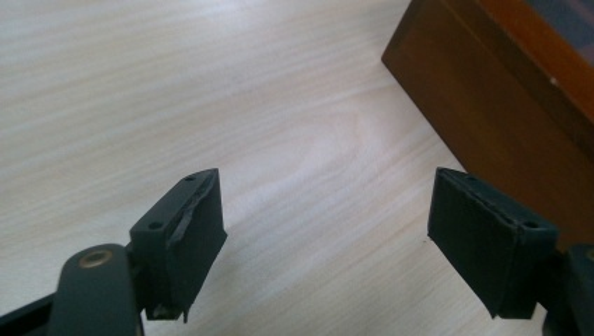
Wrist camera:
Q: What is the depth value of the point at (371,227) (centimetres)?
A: 14.2 cm
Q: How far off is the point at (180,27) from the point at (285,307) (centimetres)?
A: 15.8 cm
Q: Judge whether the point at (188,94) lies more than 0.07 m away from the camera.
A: yes
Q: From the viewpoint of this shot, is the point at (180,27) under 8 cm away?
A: no
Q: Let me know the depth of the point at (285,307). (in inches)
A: 4.9 in
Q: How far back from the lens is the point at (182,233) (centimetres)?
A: 6.9 cm
